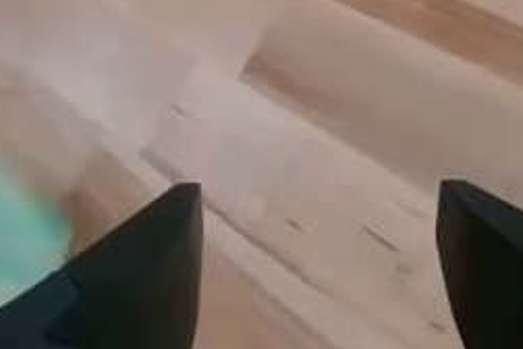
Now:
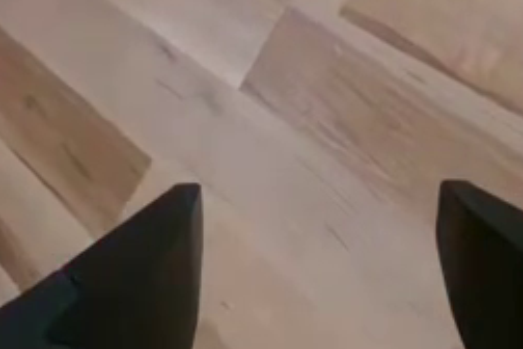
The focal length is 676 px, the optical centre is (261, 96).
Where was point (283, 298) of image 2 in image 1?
out of view
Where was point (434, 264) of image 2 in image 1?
out of view
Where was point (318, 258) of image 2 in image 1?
out of view
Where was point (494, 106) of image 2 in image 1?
[261, 253]
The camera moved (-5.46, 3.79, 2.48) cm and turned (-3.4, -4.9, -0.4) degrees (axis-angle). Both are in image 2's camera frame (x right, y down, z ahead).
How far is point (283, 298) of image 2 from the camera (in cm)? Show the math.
Same point in image 1: out of view, so can't triangulate
Depth by eye ~ 23.9 cm
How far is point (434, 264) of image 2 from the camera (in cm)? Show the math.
Same point in image 1: out of view, so can't triangulate
Depth by eye ~ 21.3 cm
